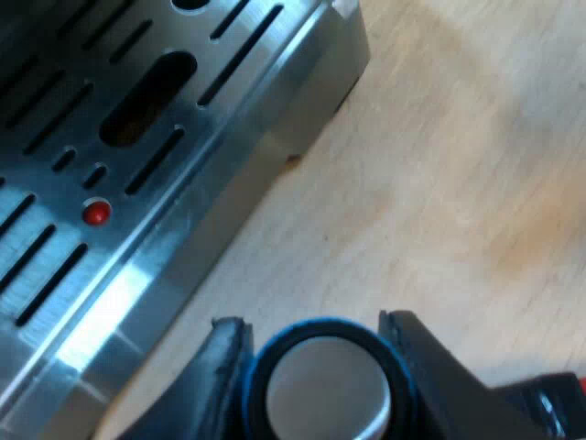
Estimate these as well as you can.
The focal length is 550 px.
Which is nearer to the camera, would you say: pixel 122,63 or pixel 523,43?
pixel 122,63

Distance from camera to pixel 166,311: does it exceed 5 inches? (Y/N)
Y

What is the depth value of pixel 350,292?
~10.2 inches

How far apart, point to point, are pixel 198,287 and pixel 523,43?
~9.1 inches

